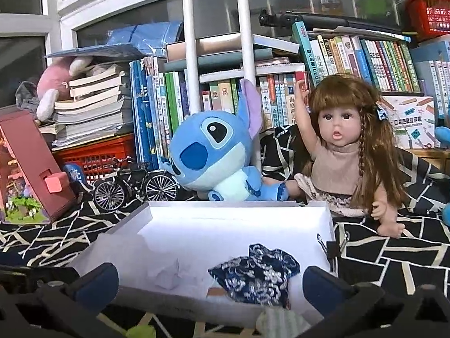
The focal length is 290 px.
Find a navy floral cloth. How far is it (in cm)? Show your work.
Pixel: (256, 277)
Edges: (219, 264), (287, 283)
Size in pixels = sqrt((287 - 219)**2 + (283 - 264)**2) = 71 px
Actual size ~ 6.8 cm
Depth = focal length * actual size / size in pixels = 290 * 6.8 / 71 = 27.8 cm
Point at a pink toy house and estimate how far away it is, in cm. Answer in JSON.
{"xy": [32, 191], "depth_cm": 52.8}
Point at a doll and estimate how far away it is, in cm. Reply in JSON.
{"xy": [348, 136], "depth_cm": 38.3}
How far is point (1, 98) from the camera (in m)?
0.647
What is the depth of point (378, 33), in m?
0.441
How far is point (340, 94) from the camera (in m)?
0.367
